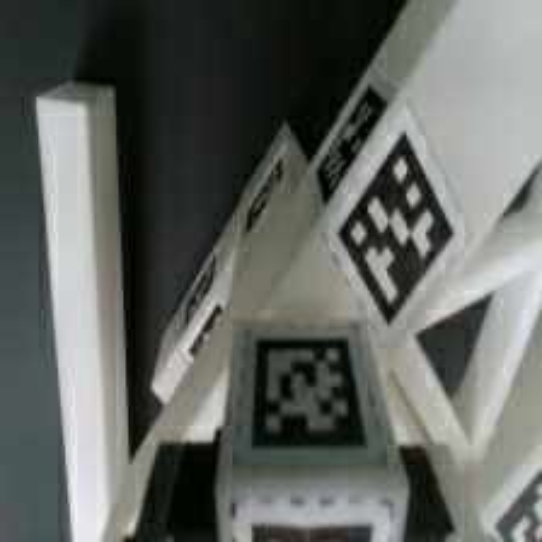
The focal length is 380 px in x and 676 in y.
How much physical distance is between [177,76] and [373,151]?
122mm

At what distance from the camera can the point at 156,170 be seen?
0.629 feet

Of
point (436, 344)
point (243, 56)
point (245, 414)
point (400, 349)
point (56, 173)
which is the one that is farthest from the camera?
point (436, 344)

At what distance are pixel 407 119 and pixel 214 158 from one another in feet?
0.396

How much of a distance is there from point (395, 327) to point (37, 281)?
190 mm

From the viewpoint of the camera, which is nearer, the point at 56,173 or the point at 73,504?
the point at 56,173

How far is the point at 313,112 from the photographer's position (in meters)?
0.186

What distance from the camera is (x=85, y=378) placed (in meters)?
0.182

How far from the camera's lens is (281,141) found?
170mm

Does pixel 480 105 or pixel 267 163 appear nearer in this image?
pixel 480 105

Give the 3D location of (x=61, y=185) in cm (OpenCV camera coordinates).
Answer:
(-9.0, -1.9, 16.2)

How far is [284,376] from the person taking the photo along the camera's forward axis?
0.075m

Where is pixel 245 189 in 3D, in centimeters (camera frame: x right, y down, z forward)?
(-1.5, -2.2, 19.0)

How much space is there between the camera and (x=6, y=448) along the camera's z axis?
0.225m

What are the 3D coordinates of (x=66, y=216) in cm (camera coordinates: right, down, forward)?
(-8.9, -1.2, 16.5)

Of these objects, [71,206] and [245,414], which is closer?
[245,414]

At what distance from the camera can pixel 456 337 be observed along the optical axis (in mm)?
212

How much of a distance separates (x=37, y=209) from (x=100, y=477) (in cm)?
8.3

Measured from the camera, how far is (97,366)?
181 mm

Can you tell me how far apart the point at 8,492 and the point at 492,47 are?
0.909ft

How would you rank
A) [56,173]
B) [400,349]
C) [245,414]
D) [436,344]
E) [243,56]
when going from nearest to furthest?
[245,414] → [400,349] → [56,173] → [243,56] → [436,344]

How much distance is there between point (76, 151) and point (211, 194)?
62 millimetres

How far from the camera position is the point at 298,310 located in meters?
0.096
